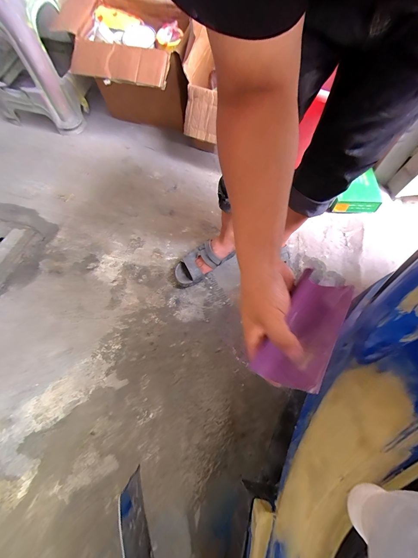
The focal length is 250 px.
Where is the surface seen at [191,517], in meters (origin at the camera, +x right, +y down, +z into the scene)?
(-0.043, 0.576, 0.598)

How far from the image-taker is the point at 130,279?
0.864m

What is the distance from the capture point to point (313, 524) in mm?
241

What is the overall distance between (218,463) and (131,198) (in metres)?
1.018

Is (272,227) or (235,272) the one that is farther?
(235,272)

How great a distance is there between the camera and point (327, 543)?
23.4cm

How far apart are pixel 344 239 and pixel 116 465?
1051 millimetres

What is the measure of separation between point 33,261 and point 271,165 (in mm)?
962

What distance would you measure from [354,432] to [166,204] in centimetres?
97.5

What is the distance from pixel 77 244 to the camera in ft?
3.043

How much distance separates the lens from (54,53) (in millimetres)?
1071

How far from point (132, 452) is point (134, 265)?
1.848 ft

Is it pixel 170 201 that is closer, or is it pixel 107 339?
pixel 107 339

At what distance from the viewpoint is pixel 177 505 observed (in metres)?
0.608

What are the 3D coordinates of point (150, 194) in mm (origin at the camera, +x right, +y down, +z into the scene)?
(-257, -369, 1079)

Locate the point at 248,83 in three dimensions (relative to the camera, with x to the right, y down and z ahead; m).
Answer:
(0.040, -0.197, 0.250)

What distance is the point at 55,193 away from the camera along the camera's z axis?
1.082 metres

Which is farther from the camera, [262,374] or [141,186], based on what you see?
[141,186]

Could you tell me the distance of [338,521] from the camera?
23.5 cm

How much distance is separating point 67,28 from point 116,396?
143.4 centimetres

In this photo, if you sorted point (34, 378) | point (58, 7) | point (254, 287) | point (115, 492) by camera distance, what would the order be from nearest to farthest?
point (254, 287), point (115, 492), point (34, 378), point (58, 7)

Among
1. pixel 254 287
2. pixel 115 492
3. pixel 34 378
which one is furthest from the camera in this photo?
pixel 34 378

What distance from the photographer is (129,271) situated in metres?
0.880
